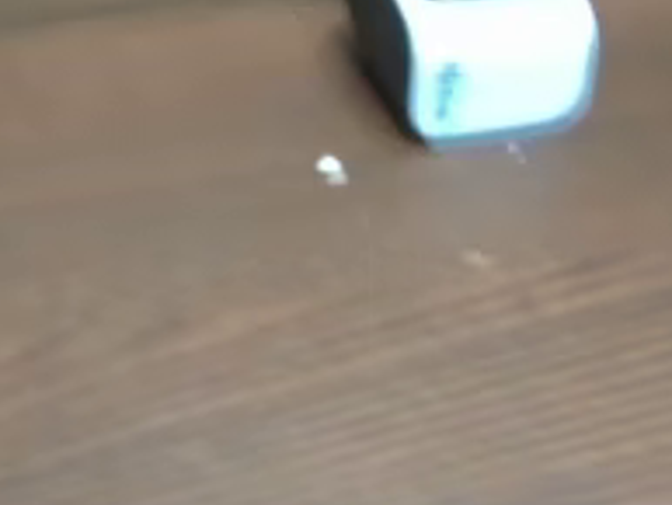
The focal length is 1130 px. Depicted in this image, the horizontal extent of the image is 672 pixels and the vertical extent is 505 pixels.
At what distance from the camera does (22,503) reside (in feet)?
1.283

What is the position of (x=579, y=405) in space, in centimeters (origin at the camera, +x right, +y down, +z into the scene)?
(8.6, 5.7, 46.2)

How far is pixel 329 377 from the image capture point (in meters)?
0.456

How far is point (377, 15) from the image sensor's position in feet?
1.922

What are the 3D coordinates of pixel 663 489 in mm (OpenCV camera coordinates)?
(108, 82, 437)

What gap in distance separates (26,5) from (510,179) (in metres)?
0.289

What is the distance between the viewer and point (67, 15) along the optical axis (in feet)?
2.126

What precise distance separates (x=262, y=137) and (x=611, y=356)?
192 mm

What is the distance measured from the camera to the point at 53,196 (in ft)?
1.712

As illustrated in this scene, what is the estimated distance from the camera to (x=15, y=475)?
1.311 feet

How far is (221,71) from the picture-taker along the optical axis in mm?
617

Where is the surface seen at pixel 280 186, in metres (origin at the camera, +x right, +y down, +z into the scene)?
(-0.028, -0.031, 0.544)

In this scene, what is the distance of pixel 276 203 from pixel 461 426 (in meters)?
0.143

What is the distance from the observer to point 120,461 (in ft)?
1.348

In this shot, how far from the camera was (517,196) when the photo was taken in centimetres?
55.7
